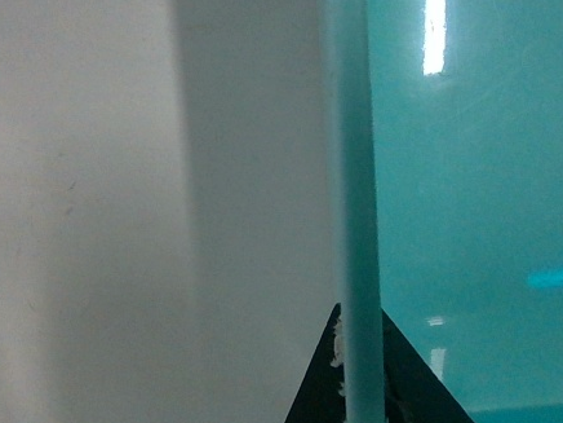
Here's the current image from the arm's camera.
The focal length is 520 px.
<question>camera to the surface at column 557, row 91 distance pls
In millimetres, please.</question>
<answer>It's 147 millimeters away.</answer>
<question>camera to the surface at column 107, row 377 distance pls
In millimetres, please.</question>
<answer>It's 166 millimeters away.</answer>
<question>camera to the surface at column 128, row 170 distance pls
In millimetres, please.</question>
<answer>It's 155 millimeters away.</answer>
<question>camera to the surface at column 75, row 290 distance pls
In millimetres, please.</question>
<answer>It's 164 millimeters away.</answer>
